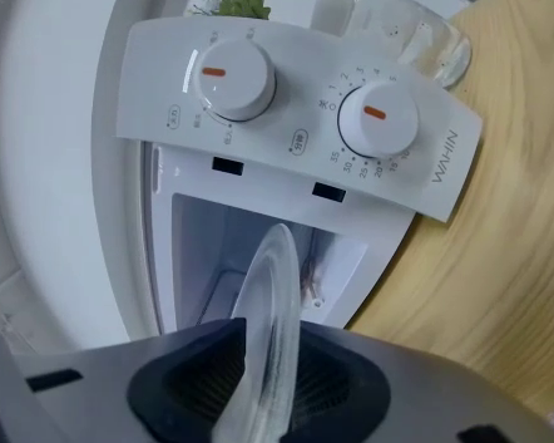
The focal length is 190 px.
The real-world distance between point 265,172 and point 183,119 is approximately 6.6 cm.
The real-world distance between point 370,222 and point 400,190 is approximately 4.8 cm.
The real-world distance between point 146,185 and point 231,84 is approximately 12.1 cm.
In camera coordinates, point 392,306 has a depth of 15.9 cm.
